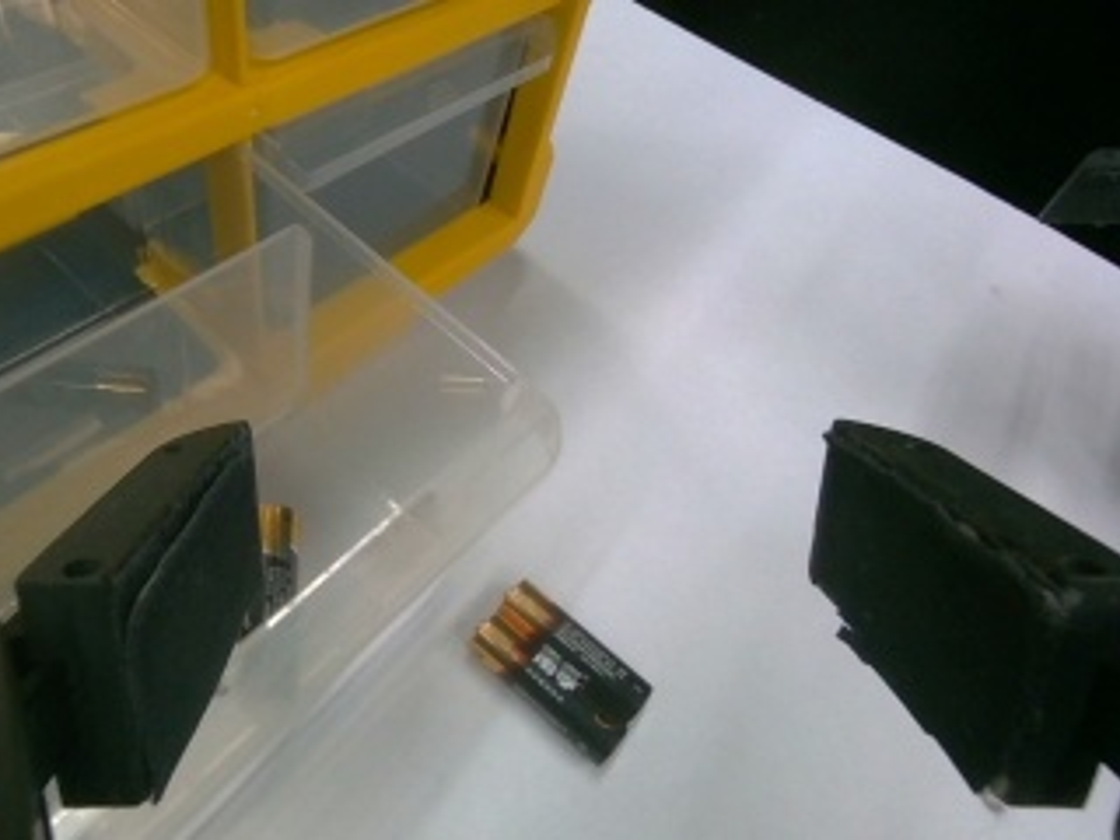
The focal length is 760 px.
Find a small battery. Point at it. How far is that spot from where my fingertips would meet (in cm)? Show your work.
Where the fingertips would meet: pixel (526, 470), depth ≈ 11.4 cm
Small battery: pixel (537, 649), depth ≈ 21.8 cm
Ahead = object depth - fingertip depth = 21.8 - 11.4 = 10.4 cm
Right of the fingertips ≈ 1.2 cm
Down from the fingertips ≈ 5.8 cm
Total distance = √(ahead² + right² + down²) = √(10.4² + 1.2² + 5.8²) = 12.0 cm
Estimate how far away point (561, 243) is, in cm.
33.8
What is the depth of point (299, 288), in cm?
19.1
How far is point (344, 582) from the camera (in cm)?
12.4
